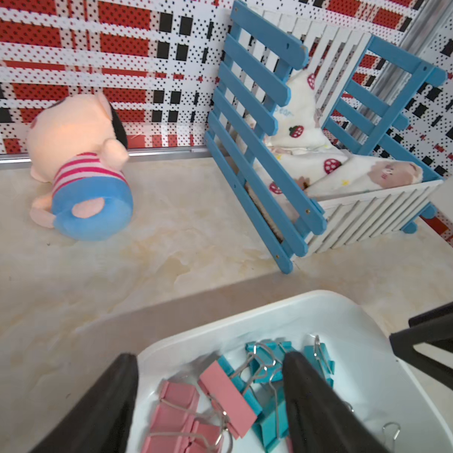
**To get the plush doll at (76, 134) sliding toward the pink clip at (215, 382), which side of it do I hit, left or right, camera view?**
Left

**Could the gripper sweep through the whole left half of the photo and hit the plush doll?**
Yes

